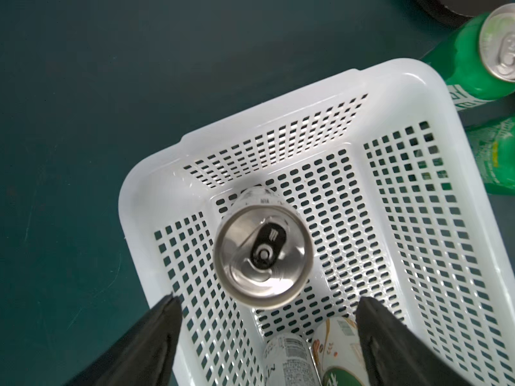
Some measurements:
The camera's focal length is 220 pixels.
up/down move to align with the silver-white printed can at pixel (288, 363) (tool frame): down: 15.5 centimeters
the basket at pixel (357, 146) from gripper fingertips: 21.1 centimeters
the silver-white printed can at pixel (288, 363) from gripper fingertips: 16.6 centimeters
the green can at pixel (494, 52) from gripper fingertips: 21.5 centimeters
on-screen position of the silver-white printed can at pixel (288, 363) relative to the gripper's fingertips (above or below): below
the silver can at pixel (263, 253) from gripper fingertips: 2.8 centimeters
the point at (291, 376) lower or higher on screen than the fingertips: lower
